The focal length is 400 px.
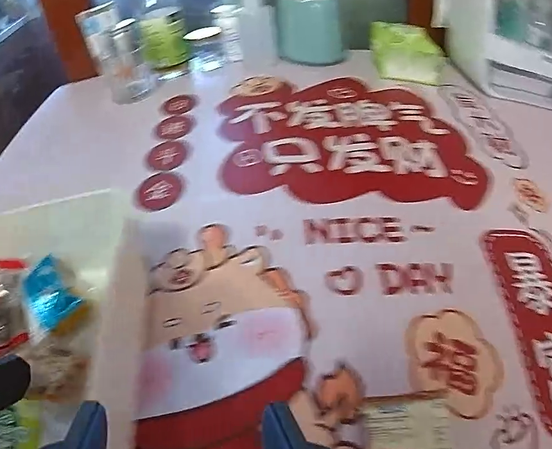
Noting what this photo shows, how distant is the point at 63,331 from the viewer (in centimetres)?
26.1

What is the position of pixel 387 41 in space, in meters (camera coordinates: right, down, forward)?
(0.191, -0.299, 0.572)

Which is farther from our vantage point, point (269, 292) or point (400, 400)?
point (269, 292)

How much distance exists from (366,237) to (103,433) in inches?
11.63

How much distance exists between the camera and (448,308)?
0.983 ft

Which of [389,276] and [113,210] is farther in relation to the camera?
[389,276]

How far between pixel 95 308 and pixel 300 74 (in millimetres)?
482

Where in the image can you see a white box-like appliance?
(517,27)

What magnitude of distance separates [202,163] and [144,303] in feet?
0.655

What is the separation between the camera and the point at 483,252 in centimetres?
34.2

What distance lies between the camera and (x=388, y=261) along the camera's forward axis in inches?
13.13

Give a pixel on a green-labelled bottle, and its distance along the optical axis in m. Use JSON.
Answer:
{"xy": [160, 27], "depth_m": 0.560}

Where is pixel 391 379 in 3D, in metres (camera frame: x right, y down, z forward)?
(0.087, 0.105, 0.258)

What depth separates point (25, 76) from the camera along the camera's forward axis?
2.335 ft

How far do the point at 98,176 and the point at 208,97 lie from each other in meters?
0.212

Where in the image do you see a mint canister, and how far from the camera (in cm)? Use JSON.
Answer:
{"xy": [311, 24], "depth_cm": 57.9}

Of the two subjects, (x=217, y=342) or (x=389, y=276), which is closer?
(x=217, y=342)

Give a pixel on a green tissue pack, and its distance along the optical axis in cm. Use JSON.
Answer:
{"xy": [407, 49], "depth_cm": 55.6}

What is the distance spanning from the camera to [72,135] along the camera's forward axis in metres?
0.524

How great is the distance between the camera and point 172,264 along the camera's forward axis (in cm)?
33.5

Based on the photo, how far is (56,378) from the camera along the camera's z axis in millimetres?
221
